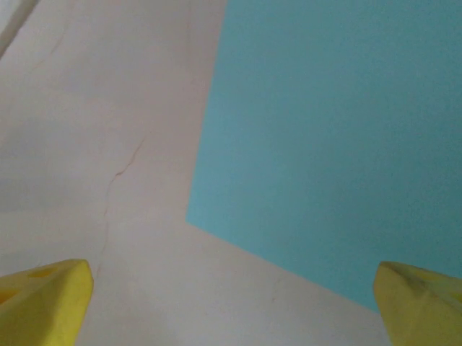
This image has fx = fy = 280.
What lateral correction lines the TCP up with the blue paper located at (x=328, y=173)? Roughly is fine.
Right 2 in
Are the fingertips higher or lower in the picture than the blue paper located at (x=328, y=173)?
Lower
